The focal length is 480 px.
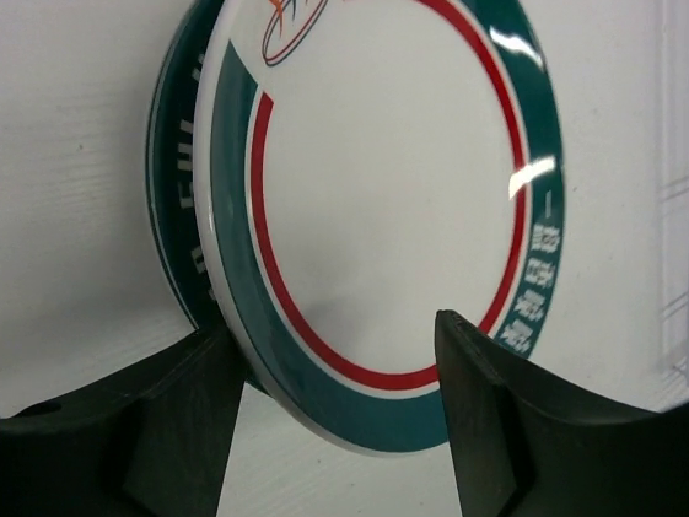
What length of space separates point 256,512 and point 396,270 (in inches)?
5.08

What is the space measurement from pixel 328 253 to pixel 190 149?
77 millimetres

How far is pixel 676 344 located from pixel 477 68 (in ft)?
1.191

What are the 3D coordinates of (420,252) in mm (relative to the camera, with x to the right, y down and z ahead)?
(37, -3, 233)

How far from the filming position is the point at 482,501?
3.70 inches

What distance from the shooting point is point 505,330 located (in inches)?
9.66

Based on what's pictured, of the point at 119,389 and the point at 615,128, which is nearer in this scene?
the point at 119,389

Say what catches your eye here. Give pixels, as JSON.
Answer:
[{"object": "red ring", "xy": [381, 187]}]

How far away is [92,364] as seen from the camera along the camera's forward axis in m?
0.175

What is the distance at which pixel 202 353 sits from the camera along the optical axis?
0.358ft

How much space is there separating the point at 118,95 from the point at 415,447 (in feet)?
0.559

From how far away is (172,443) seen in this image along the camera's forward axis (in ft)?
0.302

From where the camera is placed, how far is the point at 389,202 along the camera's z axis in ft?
0.729

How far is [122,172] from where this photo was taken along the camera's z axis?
17.3 cm

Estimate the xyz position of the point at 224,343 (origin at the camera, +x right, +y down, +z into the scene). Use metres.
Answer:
(-0.032, 0.022, 0.127)

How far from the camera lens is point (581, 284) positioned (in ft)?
1.104

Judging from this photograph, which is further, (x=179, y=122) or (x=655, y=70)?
(x=655, y=70)

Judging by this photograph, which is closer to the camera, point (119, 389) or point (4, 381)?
point (119, 389)
